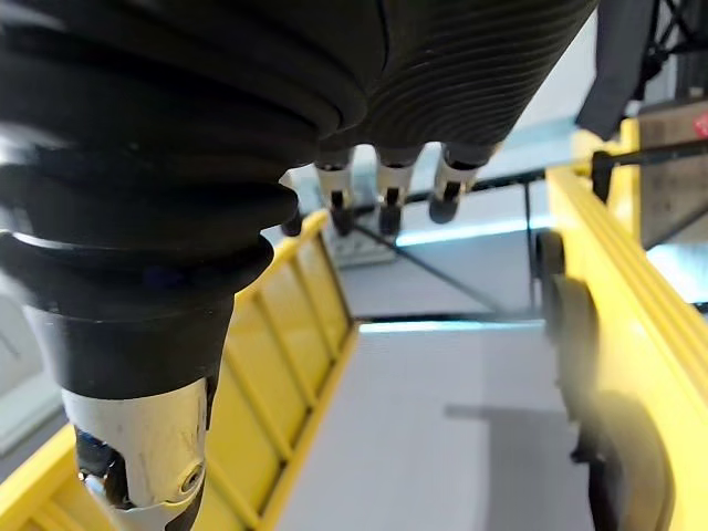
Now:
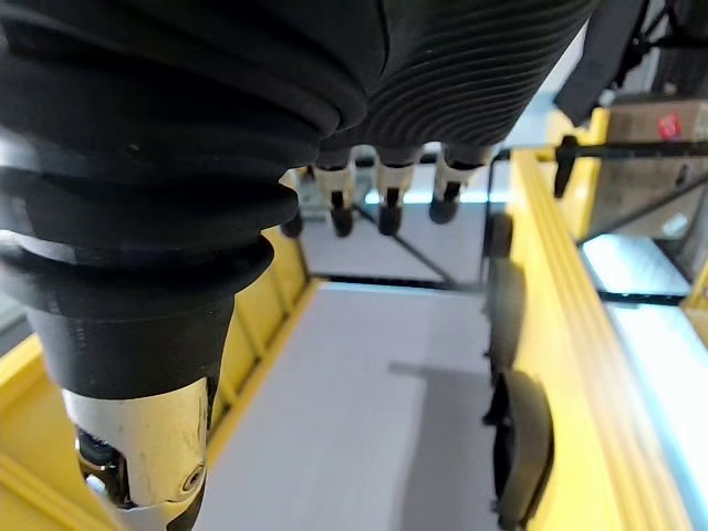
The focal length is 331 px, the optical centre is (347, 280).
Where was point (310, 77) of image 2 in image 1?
on the gripper
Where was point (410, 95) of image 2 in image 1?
on the gripper
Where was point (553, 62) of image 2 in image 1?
on the gripper
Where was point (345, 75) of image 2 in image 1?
on the gripper
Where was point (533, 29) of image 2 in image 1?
on the gripper
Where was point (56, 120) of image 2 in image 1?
on the gripper
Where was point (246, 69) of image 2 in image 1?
on the gripper
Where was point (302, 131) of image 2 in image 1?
on the gripper
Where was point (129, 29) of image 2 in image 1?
on the gripper
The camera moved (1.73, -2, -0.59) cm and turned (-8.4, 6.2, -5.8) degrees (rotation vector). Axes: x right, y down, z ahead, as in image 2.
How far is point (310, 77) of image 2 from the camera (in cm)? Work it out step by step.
Same point in image 1: it moves with the camera, so can't triangulate
Estimated depth: about 4.9 cm
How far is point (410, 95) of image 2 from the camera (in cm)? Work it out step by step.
Same point in image 1: it moves with the camera, so can't triangulate
Estimated depth: about 7.4 cm
